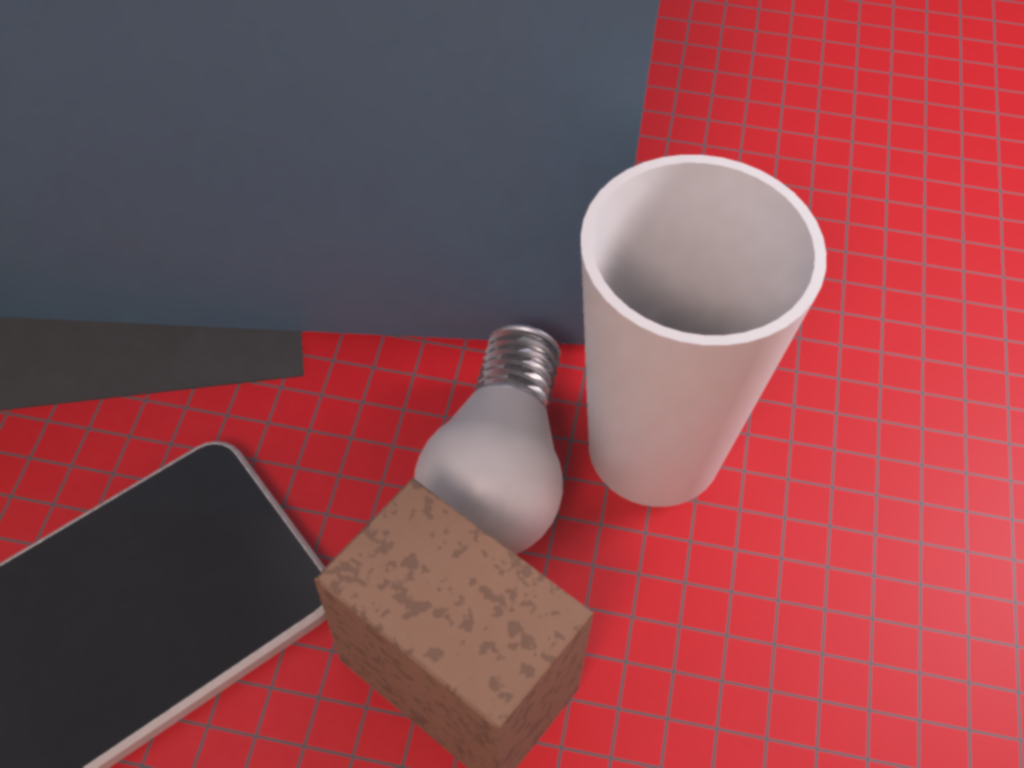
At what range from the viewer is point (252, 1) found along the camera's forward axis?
1.001 feet

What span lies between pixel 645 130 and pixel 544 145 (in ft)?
0.518

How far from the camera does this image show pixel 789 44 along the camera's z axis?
1.709 feet

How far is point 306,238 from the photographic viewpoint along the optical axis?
1.265 feet

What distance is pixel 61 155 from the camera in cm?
35.8

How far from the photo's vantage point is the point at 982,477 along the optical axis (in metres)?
0.403

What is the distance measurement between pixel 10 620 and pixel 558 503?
174mm

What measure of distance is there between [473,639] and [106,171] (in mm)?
187

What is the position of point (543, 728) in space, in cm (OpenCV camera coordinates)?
(0.9, 10.2, 34.6)

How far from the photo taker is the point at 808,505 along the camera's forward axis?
1.299 ft

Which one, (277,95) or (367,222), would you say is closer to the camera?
(277,95)

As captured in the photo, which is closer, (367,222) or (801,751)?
(801,751)

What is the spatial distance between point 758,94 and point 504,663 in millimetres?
305

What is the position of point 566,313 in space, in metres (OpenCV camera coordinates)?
(0.019, -0.025, 0.414)

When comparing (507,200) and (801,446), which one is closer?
(507,200)

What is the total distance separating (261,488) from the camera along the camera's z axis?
15.25 inches

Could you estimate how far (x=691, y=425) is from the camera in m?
0.338
